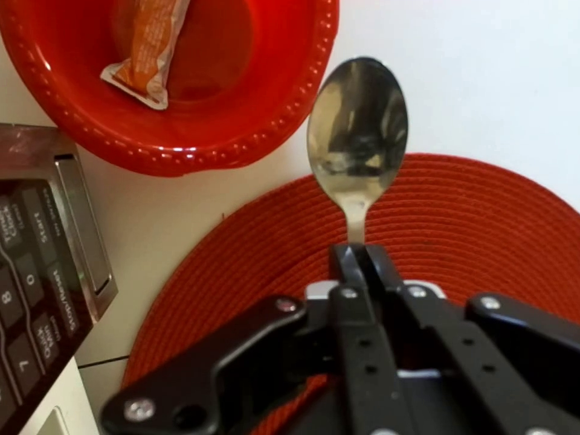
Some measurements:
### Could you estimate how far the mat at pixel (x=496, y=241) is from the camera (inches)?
11.3 inches

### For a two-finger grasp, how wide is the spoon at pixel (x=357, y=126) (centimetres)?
3.8 centimetres

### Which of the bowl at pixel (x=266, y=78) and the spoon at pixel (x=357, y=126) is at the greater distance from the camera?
the bowl

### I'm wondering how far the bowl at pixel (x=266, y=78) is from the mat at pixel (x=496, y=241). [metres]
0.180 metres

